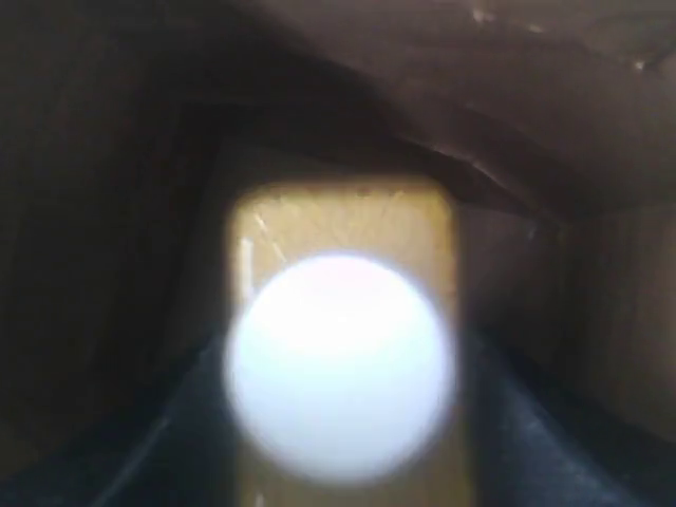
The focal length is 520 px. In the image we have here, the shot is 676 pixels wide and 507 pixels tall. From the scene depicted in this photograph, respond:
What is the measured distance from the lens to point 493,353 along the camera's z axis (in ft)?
0.363

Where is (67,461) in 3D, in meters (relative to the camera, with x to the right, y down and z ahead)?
(-0.037, 0.031, 0.072)

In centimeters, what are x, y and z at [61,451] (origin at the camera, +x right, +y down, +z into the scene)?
(-3.9, 3.1, 7.5)

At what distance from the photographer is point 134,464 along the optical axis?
0.081m

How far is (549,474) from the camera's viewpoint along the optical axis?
8.8cm

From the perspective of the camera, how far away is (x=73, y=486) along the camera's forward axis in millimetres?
66

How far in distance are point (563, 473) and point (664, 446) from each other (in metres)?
0.018

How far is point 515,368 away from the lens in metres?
0.102

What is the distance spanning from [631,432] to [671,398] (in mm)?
45

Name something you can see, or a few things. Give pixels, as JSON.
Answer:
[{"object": "white-capped yellow bottle", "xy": [343, 226]}]

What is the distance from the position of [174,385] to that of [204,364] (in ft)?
0.033

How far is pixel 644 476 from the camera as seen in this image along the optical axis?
0.062 m

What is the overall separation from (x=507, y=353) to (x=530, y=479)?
0.023 meters

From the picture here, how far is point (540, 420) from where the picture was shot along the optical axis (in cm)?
8.9

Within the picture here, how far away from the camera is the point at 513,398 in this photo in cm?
9.9
